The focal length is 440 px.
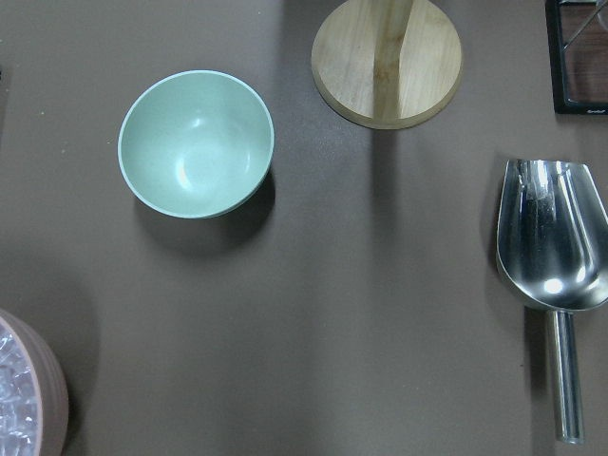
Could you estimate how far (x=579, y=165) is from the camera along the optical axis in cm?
38.9

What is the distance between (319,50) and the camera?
440mm

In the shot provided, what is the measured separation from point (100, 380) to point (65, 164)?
21.2 centimetres

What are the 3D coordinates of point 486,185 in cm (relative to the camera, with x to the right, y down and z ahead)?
(17.0, -3.8, 41.1)

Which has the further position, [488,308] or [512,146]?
[512,146]

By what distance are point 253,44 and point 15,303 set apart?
1.124ft

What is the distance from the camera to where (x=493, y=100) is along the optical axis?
429mm

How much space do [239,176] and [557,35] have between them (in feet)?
1.125

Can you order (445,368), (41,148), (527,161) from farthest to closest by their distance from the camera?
(41,148), (527,161), (445,368)

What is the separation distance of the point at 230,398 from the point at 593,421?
304mm

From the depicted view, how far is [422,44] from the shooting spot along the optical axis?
0.435 m

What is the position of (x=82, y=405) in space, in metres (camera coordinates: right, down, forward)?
(-0.195, 0.157, 0.384)

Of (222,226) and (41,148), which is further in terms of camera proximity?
(41,148)

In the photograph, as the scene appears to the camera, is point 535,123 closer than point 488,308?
No

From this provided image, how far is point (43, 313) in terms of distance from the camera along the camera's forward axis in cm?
40.5

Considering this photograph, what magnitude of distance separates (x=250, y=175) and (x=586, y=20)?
36.2 cm

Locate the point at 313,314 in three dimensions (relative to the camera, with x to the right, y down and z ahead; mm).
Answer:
(7, 79, 392)

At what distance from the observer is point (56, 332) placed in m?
0.400

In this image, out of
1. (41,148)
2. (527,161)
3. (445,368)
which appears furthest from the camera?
(41,148)

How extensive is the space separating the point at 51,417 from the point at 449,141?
0.400 m

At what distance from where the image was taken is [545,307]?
0.341m

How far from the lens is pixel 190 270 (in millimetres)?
407

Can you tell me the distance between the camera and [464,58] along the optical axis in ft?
1.448
